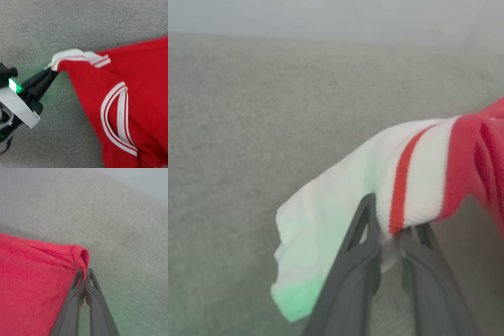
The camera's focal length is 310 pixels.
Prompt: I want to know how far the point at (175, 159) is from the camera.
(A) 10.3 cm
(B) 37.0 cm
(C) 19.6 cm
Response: C

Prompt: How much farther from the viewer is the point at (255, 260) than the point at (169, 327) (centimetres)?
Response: 2.2 cm

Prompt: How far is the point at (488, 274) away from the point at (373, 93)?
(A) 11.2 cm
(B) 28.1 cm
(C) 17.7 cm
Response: C

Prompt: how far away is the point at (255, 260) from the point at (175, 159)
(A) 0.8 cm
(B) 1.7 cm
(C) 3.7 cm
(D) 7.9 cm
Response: D

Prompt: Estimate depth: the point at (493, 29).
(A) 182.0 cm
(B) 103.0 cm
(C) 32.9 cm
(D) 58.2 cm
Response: D

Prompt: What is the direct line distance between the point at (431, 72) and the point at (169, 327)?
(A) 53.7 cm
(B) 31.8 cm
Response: B

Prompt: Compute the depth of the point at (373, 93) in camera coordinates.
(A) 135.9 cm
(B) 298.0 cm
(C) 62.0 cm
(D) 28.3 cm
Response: D

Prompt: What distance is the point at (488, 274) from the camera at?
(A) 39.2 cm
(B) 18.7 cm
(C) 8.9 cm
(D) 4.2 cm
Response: B

